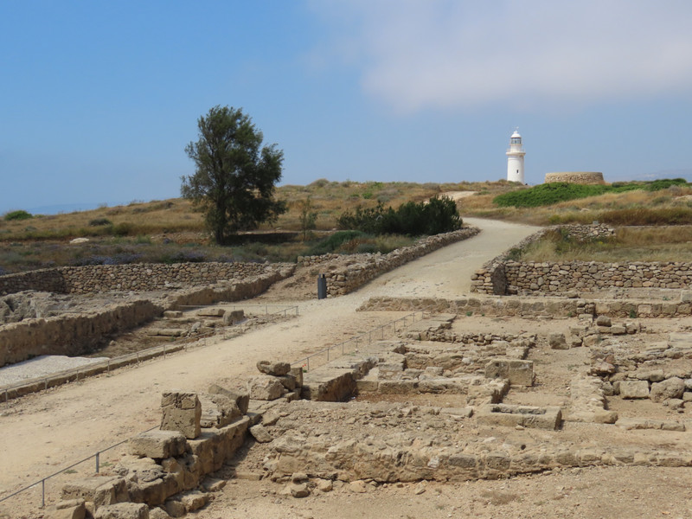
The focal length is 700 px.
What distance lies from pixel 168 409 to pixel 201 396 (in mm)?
1239

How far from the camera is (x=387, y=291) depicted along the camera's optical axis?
67.8 ft

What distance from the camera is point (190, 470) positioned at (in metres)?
7.38

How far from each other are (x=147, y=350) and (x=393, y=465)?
7917mm

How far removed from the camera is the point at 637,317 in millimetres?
16125

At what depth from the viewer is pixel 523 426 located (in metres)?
8.34

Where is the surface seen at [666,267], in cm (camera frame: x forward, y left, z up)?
(2209, -1006, -26)

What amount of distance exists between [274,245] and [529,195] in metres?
25.9

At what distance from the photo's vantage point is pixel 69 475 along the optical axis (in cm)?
710

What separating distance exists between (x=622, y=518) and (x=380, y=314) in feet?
38.5

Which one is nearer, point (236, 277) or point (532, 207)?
point (236, 277)

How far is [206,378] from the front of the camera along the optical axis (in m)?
11.4

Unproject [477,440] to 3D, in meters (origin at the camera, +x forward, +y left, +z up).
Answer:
(7.85, -1.46, -2.02)

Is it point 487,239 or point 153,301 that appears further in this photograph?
point 487,239

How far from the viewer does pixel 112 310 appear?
17812mm

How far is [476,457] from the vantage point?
7.43 m

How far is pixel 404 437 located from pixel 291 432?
54.4 inches

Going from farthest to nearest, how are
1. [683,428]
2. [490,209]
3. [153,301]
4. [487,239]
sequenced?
1. [490,209]
2. [487,239]
3. [153,301]
4. [683,428]

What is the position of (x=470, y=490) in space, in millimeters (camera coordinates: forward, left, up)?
(7168, -1272, -2355)

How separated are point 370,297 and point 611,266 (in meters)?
8.48

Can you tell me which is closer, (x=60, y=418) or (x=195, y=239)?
(x=60, y=418)

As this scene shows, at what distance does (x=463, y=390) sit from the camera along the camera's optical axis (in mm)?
10578

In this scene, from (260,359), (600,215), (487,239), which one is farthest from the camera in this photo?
(600,215)
